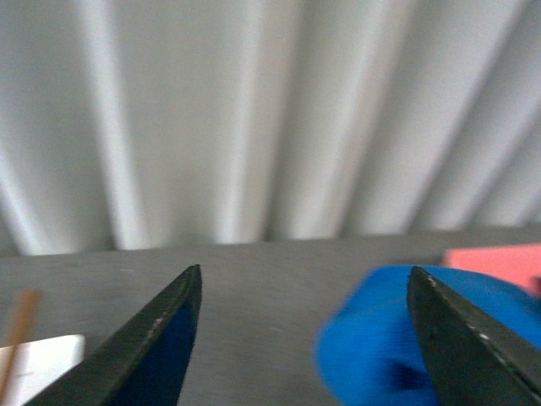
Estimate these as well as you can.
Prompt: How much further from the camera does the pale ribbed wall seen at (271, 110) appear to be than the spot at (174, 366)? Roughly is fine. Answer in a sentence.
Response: It's 38 centimeters farther away.

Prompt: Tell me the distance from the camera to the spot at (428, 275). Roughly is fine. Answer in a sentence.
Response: The spot at (428, 275) sits about 9 centimeters away.

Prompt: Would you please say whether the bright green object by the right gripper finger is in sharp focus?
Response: It's blue, not green, and it's blurry.

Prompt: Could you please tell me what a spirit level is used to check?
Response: Whether a surface is level or plumb

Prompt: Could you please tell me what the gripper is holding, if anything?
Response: The gripper doesn't appear to be holding anything between its fingers.

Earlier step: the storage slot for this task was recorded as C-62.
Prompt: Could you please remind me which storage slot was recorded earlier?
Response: The recorded storage slot was C-62.

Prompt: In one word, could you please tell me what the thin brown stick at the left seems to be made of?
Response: Wood

